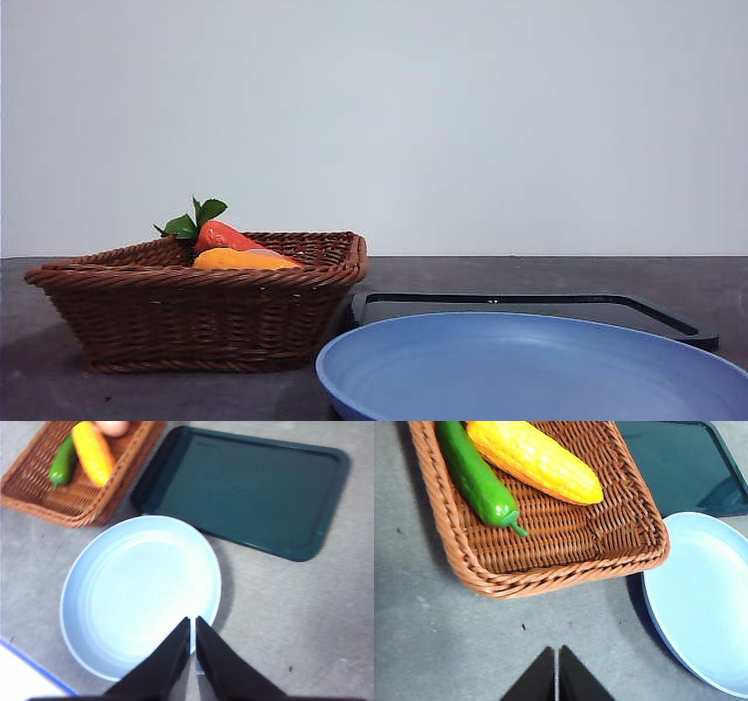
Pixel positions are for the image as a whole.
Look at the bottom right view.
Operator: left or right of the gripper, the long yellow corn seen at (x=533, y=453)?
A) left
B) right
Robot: A) left
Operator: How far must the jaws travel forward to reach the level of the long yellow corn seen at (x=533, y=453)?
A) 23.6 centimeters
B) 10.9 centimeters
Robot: A) 23.6 centimeters
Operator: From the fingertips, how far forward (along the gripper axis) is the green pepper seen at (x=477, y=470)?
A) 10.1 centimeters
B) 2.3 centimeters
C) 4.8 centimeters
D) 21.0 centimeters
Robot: D) 21.0 centimeters
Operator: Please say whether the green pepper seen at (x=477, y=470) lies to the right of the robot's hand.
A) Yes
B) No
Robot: B) No
